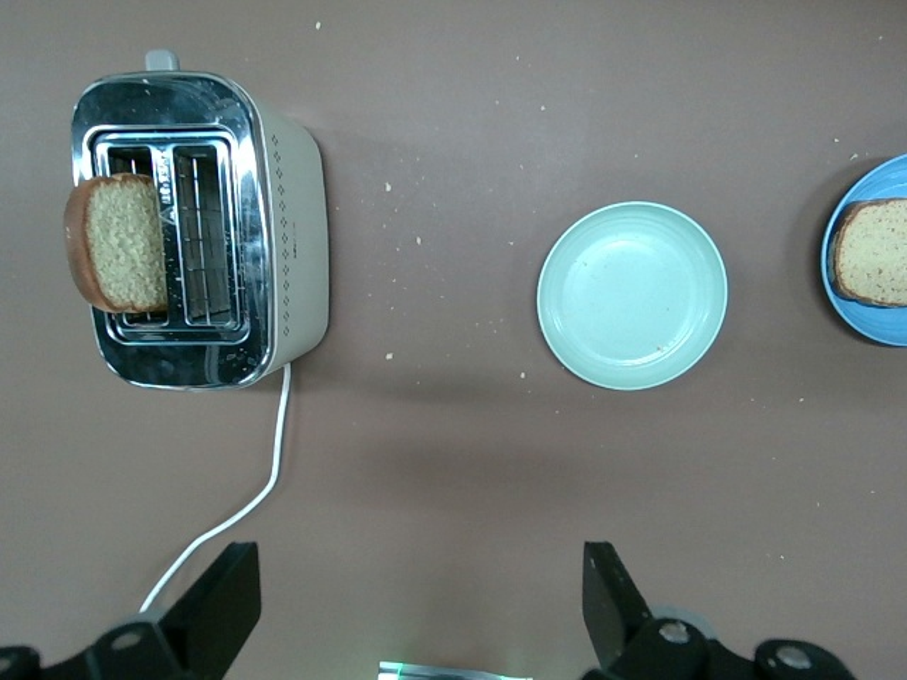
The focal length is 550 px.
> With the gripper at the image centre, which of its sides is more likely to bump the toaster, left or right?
Left.
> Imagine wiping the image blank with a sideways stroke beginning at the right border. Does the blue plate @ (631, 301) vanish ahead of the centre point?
Yes.
